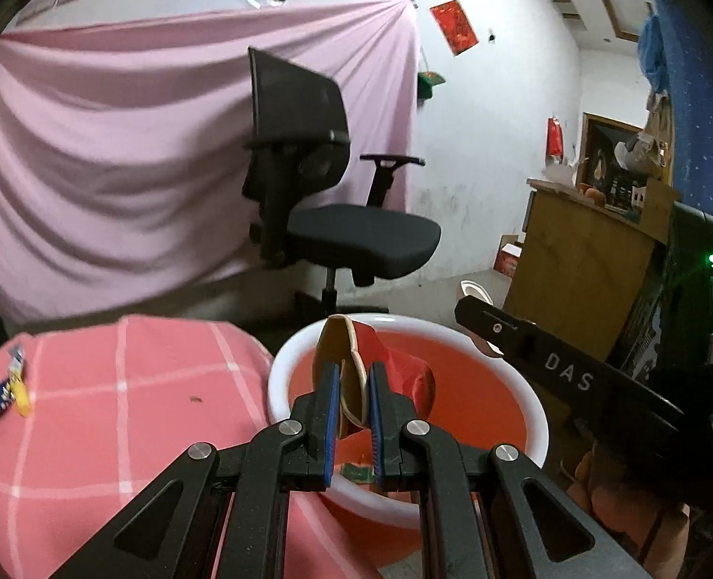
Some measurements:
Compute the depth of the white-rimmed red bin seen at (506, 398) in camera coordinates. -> approx. 284 mm
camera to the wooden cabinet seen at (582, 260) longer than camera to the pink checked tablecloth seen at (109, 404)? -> yes
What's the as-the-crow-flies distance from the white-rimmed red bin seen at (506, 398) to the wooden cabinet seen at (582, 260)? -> approx. 580 mm
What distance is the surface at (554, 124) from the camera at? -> approx. 1883 mm
